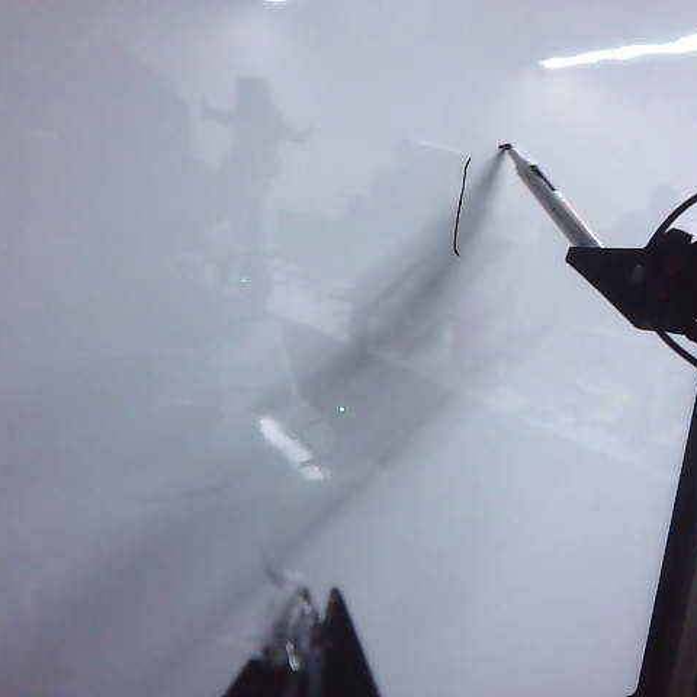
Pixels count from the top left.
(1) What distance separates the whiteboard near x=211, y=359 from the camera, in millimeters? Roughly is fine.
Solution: About 376mm from the camera.
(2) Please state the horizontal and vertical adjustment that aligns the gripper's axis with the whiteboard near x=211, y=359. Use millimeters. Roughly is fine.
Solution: Move 89mm to the left and 107mm down.
